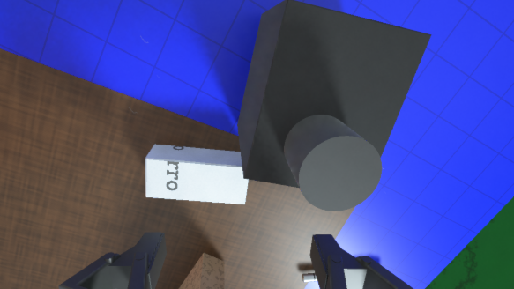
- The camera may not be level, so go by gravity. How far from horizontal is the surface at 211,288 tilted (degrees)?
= 90
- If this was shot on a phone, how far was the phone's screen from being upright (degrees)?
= 68
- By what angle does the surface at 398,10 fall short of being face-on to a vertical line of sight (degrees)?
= 0
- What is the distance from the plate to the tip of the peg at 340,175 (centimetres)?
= 2.5
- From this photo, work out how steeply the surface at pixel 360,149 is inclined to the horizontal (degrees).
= 0
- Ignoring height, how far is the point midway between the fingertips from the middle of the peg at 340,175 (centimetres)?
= 7.7
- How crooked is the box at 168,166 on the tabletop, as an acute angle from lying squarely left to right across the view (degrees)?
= 8
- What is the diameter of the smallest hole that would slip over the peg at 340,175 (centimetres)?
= 2.7
